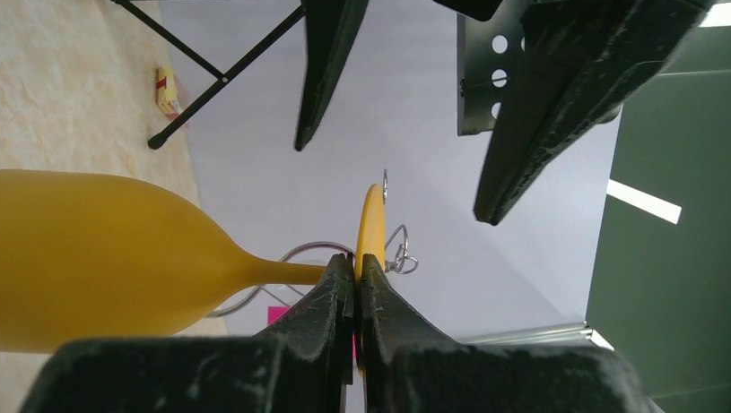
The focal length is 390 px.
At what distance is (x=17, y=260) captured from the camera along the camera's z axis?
0.440 ft

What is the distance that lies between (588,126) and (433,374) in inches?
4.44

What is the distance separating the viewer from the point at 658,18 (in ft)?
0.338

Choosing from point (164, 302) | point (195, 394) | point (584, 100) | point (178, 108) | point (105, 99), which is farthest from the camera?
point (178, 108)

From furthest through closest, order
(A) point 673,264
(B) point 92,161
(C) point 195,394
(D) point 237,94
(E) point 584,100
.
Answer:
(A) point 673,264 → (D) point 237,94 → (B) point 92,161 → (E) point 584,100 → (C) point 195,394

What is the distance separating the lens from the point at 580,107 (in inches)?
4.52

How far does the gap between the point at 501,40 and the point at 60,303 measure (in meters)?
0.541

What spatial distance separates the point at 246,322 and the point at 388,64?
0.667 metres

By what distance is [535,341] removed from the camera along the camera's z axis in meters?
1.032

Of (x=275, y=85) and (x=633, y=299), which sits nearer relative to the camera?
(x=275, y=85)

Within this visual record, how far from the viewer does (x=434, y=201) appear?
2.878ft

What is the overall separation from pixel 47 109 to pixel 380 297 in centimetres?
42.8

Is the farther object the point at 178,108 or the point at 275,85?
the point at 275,85

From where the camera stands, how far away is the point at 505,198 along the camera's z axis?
0.421ft

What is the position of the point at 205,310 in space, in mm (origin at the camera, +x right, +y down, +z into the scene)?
(-65, 42, 158)

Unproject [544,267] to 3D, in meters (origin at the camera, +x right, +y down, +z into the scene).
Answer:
(0.458, 0.156, 0.984)

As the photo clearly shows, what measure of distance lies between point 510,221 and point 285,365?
954 millimetres

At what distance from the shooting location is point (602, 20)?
10.8 centimetres

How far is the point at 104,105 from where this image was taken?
0.469 meters

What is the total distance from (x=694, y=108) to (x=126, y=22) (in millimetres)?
1406

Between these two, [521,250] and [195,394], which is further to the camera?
[521,250]

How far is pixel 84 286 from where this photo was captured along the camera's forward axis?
13.6 cm

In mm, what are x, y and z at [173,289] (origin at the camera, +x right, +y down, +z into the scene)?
(-73, 32, 146)
